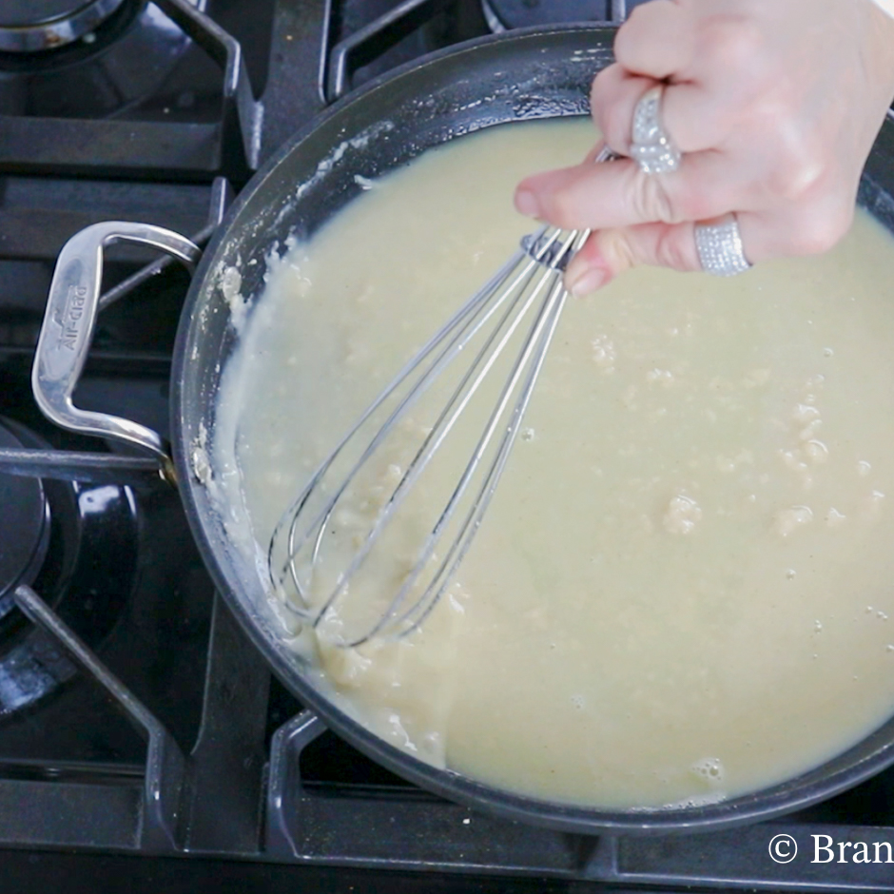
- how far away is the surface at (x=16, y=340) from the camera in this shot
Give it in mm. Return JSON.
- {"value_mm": 611}
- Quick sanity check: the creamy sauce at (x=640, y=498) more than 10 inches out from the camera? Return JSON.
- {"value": true}
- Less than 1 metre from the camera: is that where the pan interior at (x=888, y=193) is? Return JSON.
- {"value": true}
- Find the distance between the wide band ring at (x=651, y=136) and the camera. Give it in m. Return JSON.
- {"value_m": 0.465}
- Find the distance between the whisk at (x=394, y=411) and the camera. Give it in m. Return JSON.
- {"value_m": 0.592}
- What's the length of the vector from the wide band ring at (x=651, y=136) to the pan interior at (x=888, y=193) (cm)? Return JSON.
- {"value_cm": 19.7}
